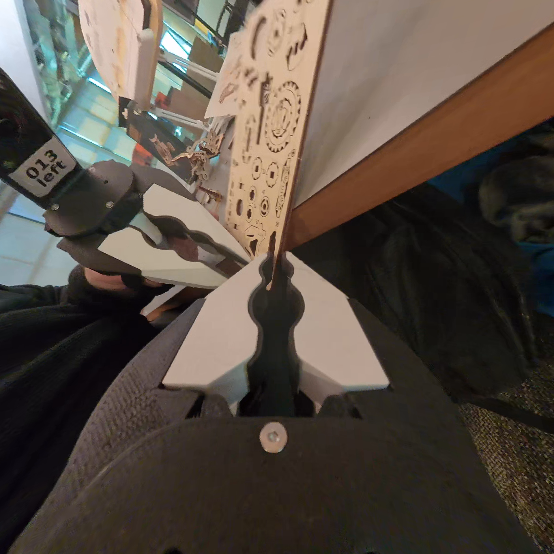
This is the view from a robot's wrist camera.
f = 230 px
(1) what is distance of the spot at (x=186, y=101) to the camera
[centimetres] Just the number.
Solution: 313.2
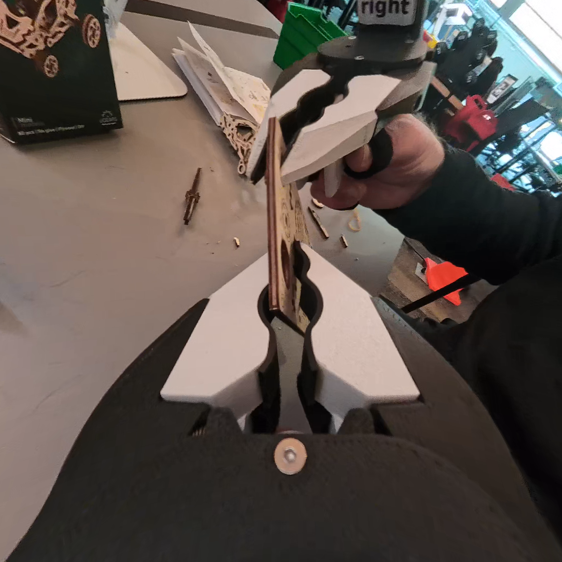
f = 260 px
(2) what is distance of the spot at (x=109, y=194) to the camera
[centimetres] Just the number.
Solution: 24.3
